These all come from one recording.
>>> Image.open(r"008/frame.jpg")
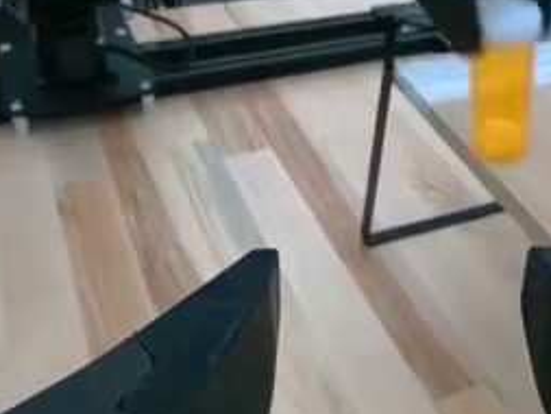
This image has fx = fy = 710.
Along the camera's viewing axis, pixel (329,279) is 486 millimeters out.
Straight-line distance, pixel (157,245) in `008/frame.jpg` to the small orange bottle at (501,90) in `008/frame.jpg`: 312 millimeters.
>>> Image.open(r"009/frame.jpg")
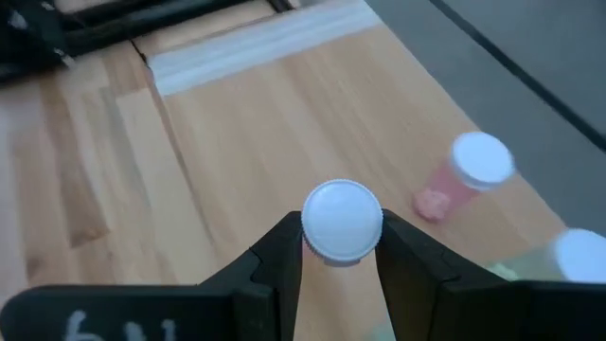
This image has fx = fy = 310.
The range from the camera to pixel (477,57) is 1621 millimeters.
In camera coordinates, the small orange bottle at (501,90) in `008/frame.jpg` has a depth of 258 millimeters.
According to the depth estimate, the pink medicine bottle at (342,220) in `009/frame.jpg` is 95 millimeters from the camera.
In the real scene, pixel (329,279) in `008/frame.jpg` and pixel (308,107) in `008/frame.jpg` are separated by 217 millimeters, point to point.
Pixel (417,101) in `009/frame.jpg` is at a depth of 228 millimeters.
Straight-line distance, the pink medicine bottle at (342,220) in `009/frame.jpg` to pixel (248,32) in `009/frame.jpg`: 217 millimeters.
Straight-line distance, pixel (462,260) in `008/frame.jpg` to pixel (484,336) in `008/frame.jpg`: 69 millimeters.
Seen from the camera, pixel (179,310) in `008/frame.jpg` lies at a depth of 84 millimeters.
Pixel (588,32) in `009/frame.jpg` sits 1737 millimeters from the camera.
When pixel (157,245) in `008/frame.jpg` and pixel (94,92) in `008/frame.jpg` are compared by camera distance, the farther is pixel (94,92) in `008/frame.jpg`.
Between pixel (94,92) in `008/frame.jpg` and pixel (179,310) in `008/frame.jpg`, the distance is 567 millimeters.
